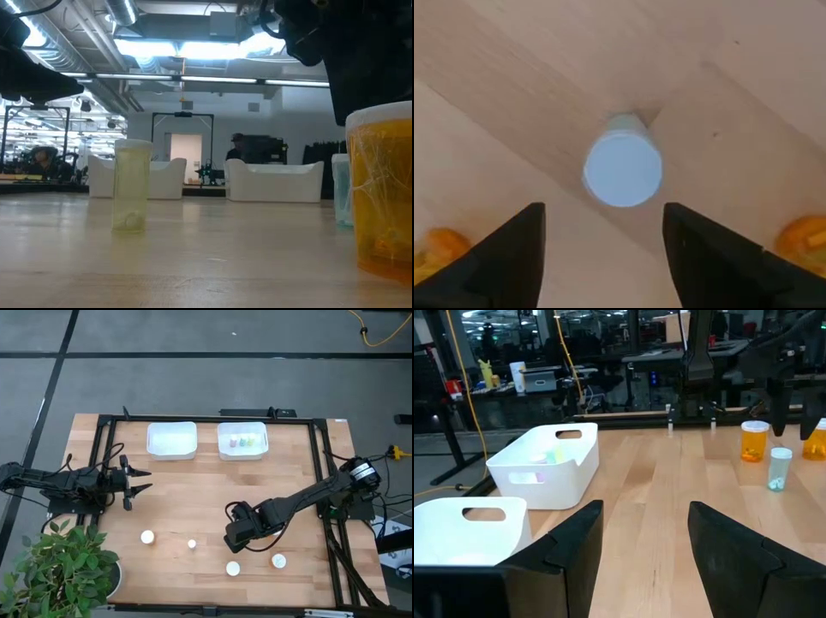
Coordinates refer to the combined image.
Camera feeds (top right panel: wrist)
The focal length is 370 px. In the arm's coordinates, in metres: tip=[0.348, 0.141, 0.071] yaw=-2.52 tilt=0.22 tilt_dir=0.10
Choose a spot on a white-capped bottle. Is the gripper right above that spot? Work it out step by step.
White-capped bottle: pixel (622, 166)
Spot straight below the gripper: (619, 203)
Error right in the image ≈ 0.001 m
Error up in the image ≈ 0.013 m
Image right, in the arm's axes = (cos(yaw), sin(yaw)) = (cos(-2.52), sin(-2.52)) = (-0.813, -0.582)
Image up, in the arm's axes = (-sin(yaw), cos(yaw)) = (0.582, -0.813)
Move = error right × image right + error up × image up = 0.001 × (-0.813, -0.582) + 0.013 × (0.582, -0.813) = (0.007, -0.011) m
Target = tip + move = (0.348, 0.141) + (0.007, -0.011) = (0.355, 0.130) m
Length of the move = √(0.007² + (-0.011)²) = 0.013 m
Lined up (within 0.02 m)? 0.013 < 0.02, so yes
